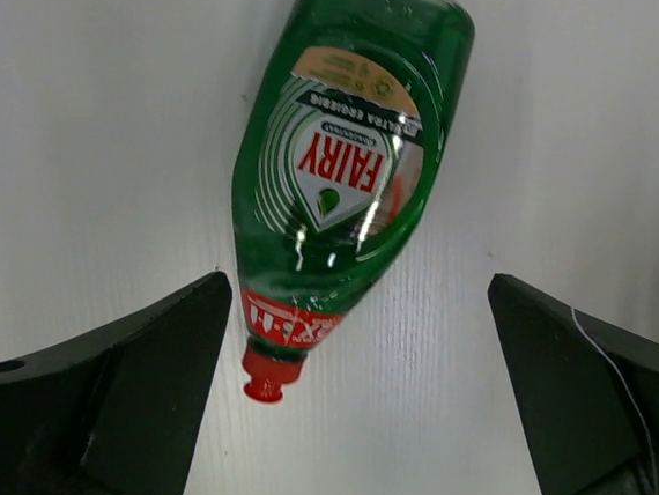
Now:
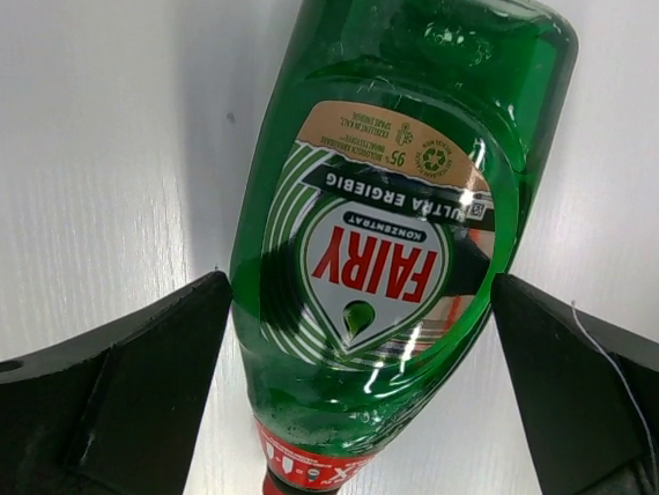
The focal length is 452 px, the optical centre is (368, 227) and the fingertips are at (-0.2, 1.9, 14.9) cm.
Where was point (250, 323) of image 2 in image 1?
[247, 208]
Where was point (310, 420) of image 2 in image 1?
[287, 280]
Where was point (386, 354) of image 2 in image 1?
[348, 233]
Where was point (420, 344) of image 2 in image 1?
[371, 228]
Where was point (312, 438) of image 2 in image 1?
[289, 294]
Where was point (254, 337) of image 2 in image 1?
[250, 219]
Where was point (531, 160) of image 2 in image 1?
[446, 99]
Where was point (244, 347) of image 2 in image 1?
[241, 232]
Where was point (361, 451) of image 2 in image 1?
[325, 309]
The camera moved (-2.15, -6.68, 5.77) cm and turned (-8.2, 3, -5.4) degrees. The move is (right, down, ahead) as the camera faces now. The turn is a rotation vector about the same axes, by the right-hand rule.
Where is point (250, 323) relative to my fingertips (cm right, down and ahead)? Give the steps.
Same point in image 1: (247, 208)
Lens distortion: small
Without the rotation = (247, 208) rotated by (8.2, -3, 5.4) degrees = (224, 129)
Parallax in y = 129 - 323 = -194 px
Pixels from centre = 129 - 227 = -98 px
Depth = (focal length * move down - pixels from centre * move ahead) / parallax = (452 * (-6.68) - (-98) * 5.77) / (-194) = (-3019.36 - (-565.46)) / (-194) = -2453.9 / (-194) = 12.6 cm
Right of the camera = (x - centre x) * depth / focal length = (250 - 368) * 12.6 / 452 = -3.3 cm
Down from the camera = (y - centre y) * depth / focal length = (323 - 227) * 12.6 / 452 = 2.7 cm
From the fingertips = (right, down, depth) - fingertips = (-3.3, 2.7, 12.6) - (-0.2, 1.9, 14.9) = (-3.1, 0.8, -2.3) cm
Would closing now pinch that exact spot? maybe
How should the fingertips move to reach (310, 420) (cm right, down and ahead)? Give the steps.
Same point in image 1: (287, 280)
Lens distortion: small
Without the rotation = (287, 280) rotated by (8.2, -3, 5.4) degrees = (261, 206)
Parallax in y = 206 - 420 = -214 px
Pixels from centre = 206 - 227 = -21 px
Depth = (focal length * move down - pixels from centre * move ahead) / parallax = (452 * (-6.68) - (-21) * 5.77) / (-214) = (-3019.36 - (-121.17)) / (-214) = -2898.19 / (-214) = 13.5 cm
Right of the camera = (x - centre x) * depth / focal length = (310 - 368) * 13.5 / 452 = -1.7 cm
Down from the camera = (y - centre y) * depth / focal length = (420 - 227) * 13.5 / 452 = 5.8 cm
From the fingertips = (right, down, depth) - fingertips = (-1.7, 5.8, 13.5) - (-0.2, 1.9, 14.9) = (-1.5, 3.9, -1.4) cm
Would closing now pinch that exact spot? maybe
